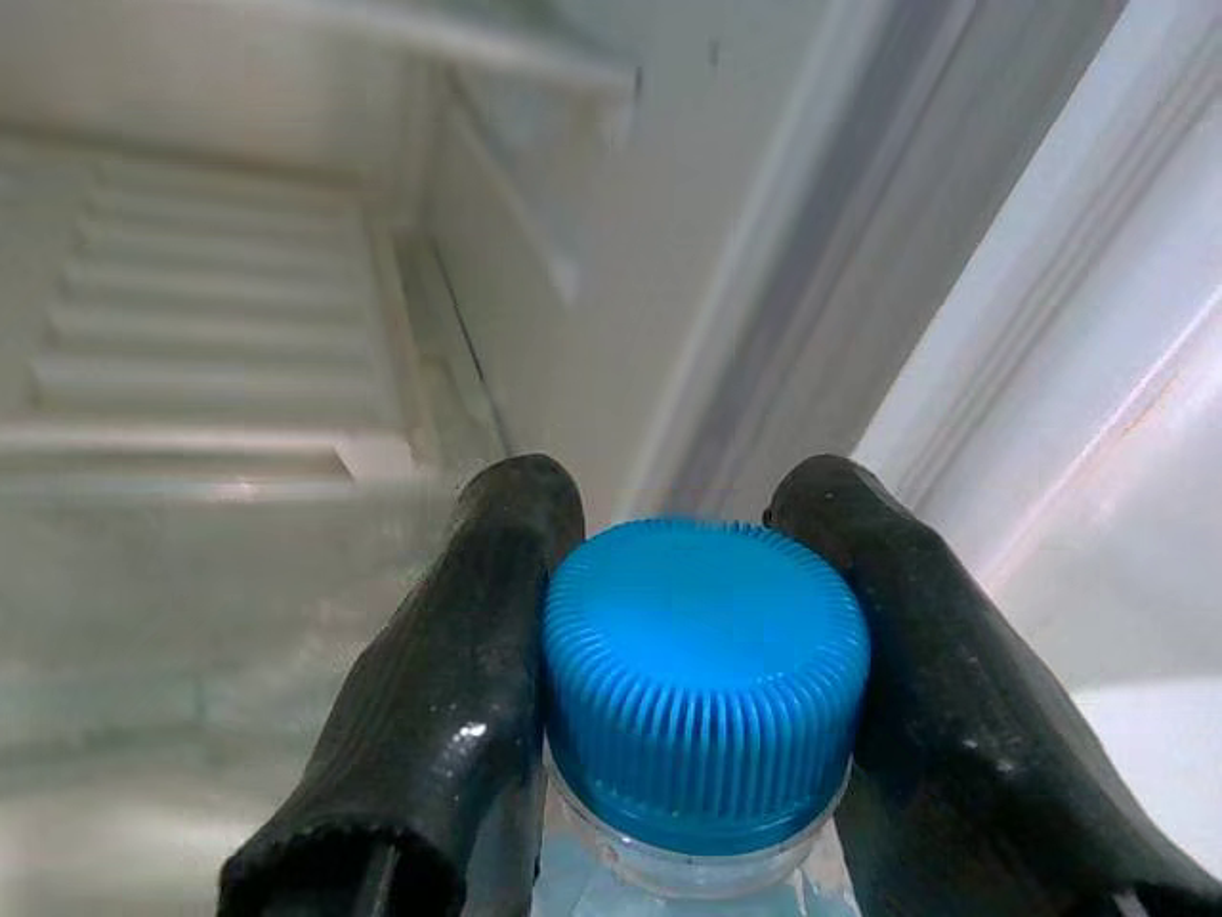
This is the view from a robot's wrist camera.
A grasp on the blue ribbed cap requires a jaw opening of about 2.7 cm.
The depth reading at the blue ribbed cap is 6.3 cm.
